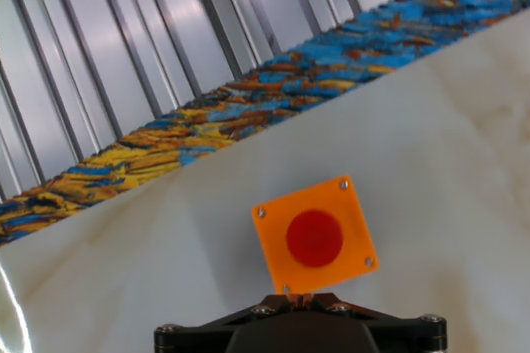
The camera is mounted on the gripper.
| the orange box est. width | 0.078m |
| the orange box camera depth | 0.312m |
